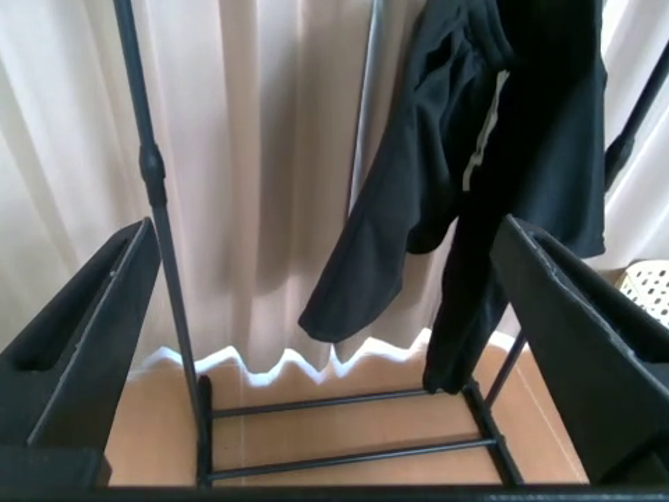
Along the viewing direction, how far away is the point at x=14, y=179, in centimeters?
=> roughly 81.2 centimeters
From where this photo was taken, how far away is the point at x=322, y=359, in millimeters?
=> roughly 1344 millimeters
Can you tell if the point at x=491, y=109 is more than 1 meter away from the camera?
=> no
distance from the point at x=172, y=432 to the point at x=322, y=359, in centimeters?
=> roughly 46.8 centimeters
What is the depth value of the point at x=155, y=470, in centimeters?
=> roughly 112.2 centimeters
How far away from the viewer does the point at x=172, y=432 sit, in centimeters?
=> roughly 121.1 centimeters
